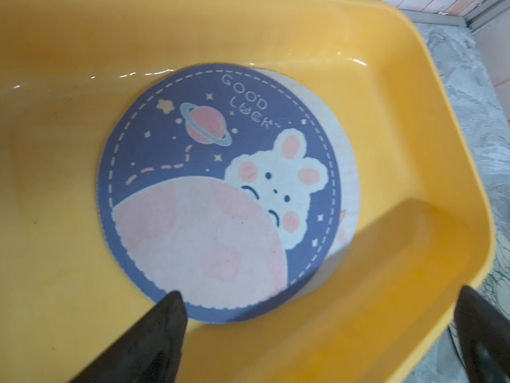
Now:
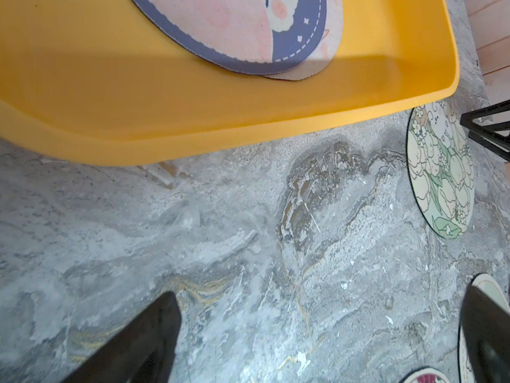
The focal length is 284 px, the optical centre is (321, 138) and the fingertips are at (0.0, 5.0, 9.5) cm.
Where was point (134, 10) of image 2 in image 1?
[148, 304]
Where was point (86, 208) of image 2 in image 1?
out of view
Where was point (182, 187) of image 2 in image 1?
out of view
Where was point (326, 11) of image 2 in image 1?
[340, 192]
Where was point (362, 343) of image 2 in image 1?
out of view
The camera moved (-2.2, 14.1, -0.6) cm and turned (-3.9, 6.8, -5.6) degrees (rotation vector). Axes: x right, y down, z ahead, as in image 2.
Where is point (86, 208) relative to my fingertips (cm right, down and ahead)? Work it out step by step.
In image 1: out of view, so can't triangulate
Estimated depth ≈ 14.1 cm
Right of the camera ≈ -11.7 cm
Down from the camera ≈ 3.2 cm
Offset = (right, down, depth) - fingertips = (-11.7, 3.2, 14.1) - (0.0, 5.0, 9.5) = (-11.7, -1.8, 4.6) cm
If I closed now, would that point be between the fingertips? no
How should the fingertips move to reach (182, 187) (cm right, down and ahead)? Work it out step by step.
In image 1: out of view, so can't triangulate
Estimated depth ≈ 17.0 cm
Right of the camera = (x - centre x) × depth / focal length = (182 - 321) × 17.0 / 284 = -8.3 cm
Down from the camera = (y - centre y) × depth / focal length = (187 - 138) × 17.0 / 284 = 2.9 cm
Offset = (right, down, depth) - fingertips = (-8.3, 2.9, 17.0) - (0.0, 5.0, 9.5) = (-8.3, -2.1, 7.5) cm
If I closed now, would that point be between the fingertips? no
